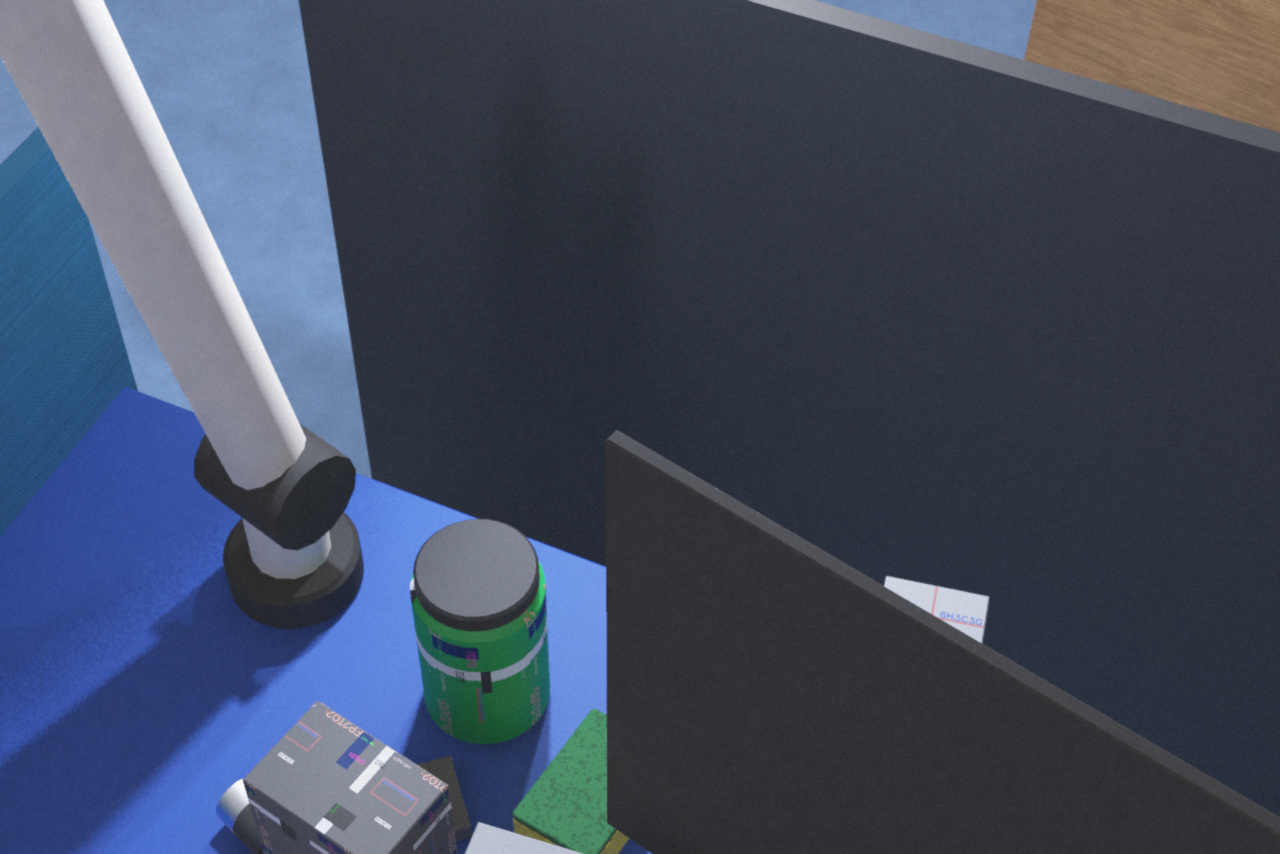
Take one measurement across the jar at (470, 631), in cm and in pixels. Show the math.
Real size ≈ 8.1 cm
Edges: (416, 634), (547, 628)
Size in pixels = √((547 - 416)² + (634 - 628)²) = 131 px
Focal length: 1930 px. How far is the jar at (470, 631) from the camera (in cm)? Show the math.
Depth = focal length × real size / size in pixels = 1930 × 8.1 / 131 = 119.3 cm
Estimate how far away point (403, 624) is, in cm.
133.0
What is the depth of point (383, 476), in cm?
202.2
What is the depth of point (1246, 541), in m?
1.54
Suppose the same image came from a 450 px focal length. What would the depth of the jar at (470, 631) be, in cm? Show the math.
Depth = focal length × real size / size in pixels = 450 × 8.1 / 131 = 27.8 cm
